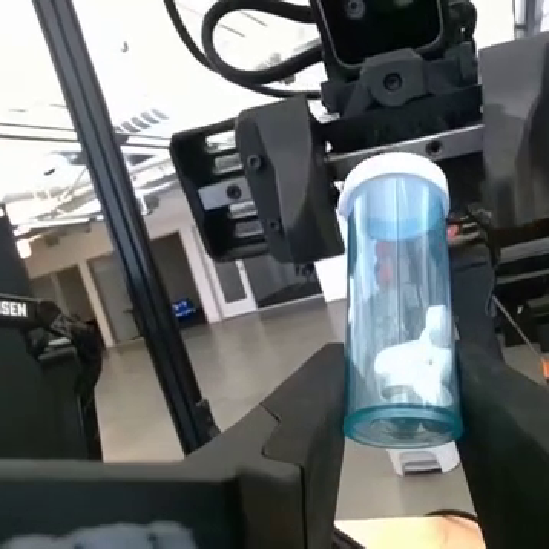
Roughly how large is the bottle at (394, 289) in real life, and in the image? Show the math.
Physical size ≈ 6.6 cm
Edges: (387, 154), (404, 448)
Apparent size = √((404 − 387)² + (448 − 154)²) = 294 px
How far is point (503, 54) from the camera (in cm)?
15.6
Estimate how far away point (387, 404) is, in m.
0.088
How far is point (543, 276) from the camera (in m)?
3.926
